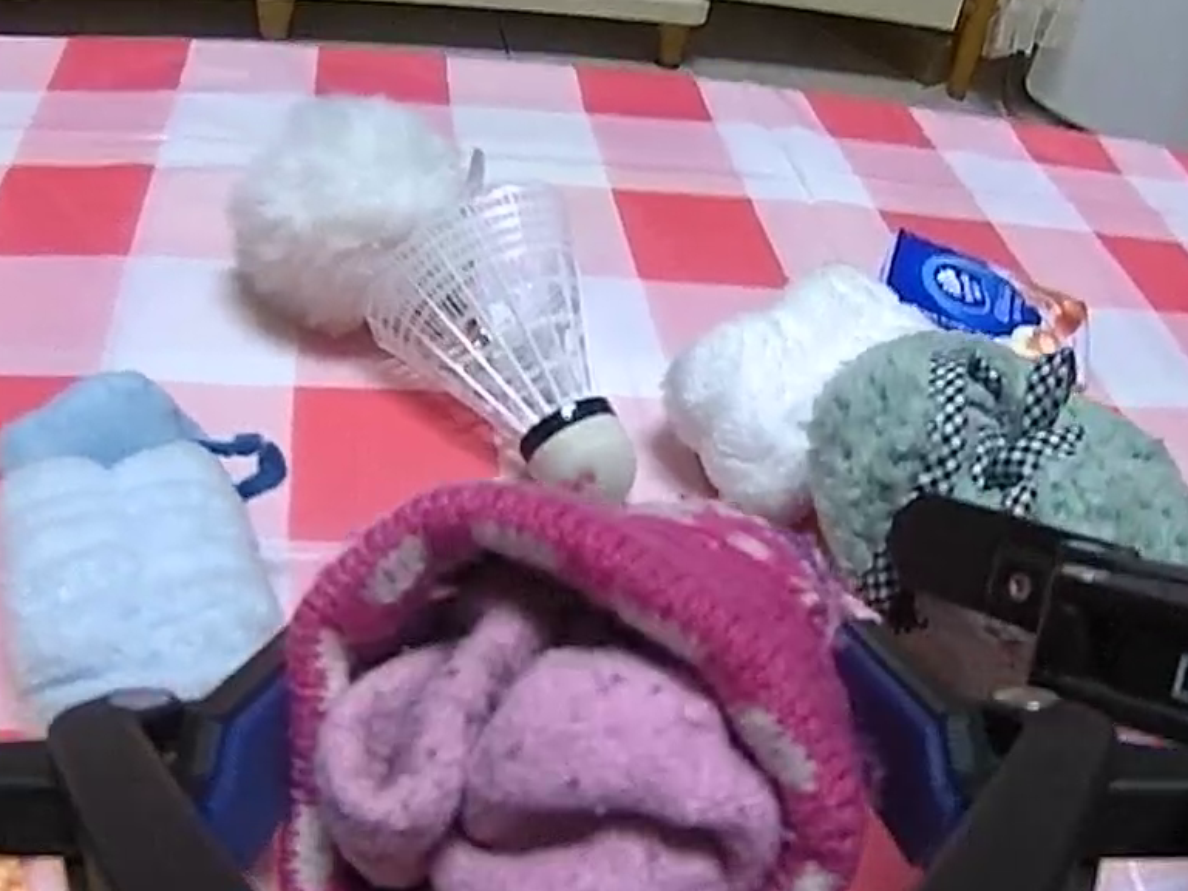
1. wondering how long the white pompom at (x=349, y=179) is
It's 6.4 centimeters long.
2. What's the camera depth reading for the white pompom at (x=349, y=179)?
That's 28.3 centimeters.
